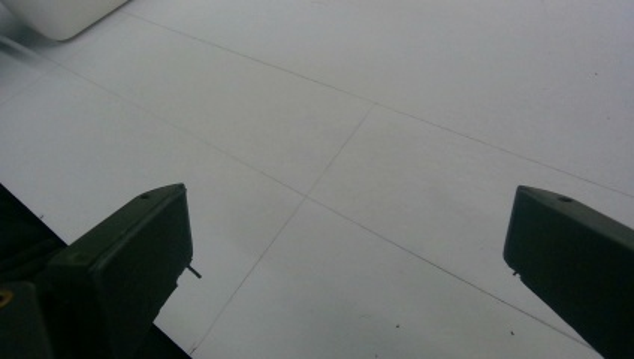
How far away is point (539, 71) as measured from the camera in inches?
9.66

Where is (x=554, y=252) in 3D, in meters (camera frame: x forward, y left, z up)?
(0.076, -0.056, -0.017)

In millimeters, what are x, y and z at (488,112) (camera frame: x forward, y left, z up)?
(231, -122, 47)

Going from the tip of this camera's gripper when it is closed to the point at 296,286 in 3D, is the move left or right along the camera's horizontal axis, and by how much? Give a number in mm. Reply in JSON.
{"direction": "left", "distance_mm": 20}

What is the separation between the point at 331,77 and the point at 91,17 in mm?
279

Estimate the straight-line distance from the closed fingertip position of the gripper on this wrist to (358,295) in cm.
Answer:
8.8

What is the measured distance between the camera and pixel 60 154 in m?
0.259

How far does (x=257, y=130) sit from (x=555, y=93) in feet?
0.718

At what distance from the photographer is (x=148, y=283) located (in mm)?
72

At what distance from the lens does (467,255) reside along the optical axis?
7.13 inches

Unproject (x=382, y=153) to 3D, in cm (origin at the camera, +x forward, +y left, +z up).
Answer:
(22.4, -4.5, 1.8)

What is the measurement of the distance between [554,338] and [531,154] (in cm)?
11.0

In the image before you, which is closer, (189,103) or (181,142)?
(181,142)

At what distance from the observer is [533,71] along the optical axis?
246 millimetres

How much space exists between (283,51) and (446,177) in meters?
0.182

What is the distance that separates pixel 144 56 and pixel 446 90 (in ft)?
0.919

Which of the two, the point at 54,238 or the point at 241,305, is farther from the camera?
the point at 54,238

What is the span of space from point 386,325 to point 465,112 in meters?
0.157

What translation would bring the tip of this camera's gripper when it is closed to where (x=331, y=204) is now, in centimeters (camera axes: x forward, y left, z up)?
(9.6, -0.1, -0.9)

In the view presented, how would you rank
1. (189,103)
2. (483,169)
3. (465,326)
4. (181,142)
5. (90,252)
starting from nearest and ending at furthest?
(90,252)
(465,326)
(483,169)
(181,142)
(189,103)

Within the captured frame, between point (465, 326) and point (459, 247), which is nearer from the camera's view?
point (465, 326)

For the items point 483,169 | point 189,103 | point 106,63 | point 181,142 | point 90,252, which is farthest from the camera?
point 106,63

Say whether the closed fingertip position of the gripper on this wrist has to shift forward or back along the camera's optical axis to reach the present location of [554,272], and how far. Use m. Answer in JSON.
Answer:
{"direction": "back", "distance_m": 0.035}

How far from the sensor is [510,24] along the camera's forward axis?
0.277 meters

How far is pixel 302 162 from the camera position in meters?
0.228

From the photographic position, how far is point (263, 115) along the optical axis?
25.5cm

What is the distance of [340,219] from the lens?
0.663ft
